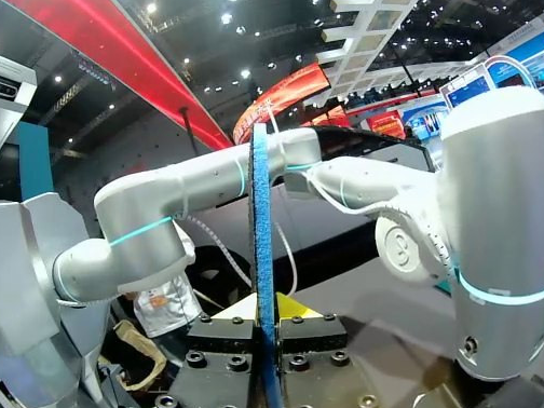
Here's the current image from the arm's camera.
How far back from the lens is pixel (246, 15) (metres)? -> 4.142
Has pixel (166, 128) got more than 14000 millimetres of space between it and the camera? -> No.
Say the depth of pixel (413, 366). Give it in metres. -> 0.316
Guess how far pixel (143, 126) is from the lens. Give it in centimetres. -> 587.8
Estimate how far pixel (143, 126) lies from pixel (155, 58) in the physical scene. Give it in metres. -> 2.406
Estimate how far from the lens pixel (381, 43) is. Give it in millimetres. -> 5538
